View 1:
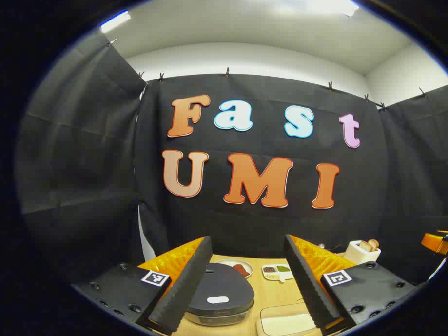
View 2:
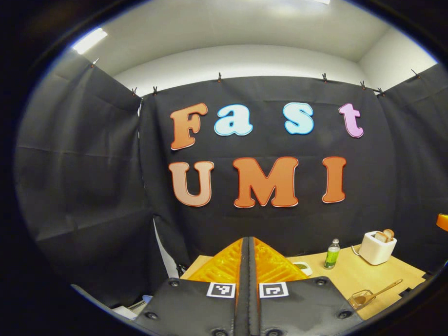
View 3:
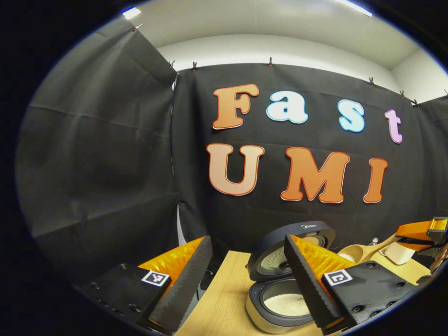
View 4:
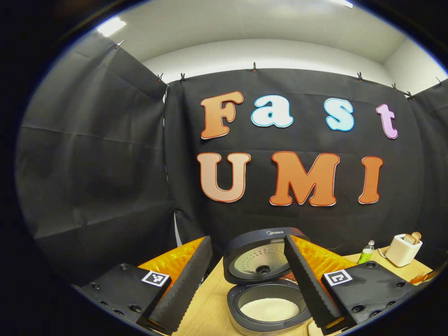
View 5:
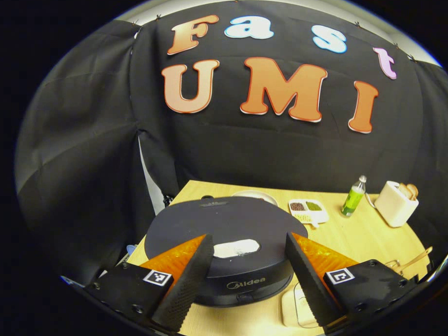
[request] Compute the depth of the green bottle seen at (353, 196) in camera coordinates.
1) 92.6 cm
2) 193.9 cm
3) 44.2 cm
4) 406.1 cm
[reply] 3)
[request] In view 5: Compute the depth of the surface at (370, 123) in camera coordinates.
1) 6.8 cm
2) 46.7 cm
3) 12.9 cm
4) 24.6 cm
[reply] 2)
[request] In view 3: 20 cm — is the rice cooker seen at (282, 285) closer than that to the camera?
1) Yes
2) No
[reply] 2)
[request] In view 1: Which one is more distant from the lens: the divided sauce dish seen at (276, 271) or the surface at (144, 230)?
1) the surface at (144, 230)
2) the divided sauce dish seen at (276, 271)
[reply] 1)
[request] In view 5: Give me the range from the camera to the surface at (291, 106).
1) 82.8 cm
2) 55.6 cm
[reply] 2)
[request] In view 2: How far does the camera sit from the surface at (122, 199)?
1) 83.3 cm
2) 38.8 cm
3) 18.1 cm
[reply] 1)
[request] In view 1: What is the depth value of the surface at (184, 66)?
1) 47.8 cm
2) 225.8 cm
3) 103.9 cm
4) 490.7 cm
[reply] 3)
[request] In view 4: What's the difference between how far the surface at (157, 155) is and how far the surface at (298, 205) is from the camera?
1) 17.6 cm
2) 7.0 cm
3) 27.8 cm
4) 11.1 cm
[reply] 3)
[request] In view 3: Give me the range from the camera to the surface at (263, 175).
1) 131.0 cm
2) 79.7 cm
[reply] 2)
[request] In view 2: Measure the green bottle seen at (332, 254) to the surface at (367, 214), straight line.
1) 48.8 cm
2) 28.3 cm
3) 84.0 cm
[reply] 1)
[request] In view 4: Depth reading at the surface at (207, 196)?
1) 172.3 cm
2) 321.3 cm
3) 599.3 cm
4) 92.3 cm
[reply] 4)
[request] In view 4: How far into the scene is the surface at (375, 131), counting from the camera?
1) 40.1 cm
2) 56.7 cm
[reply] 2)
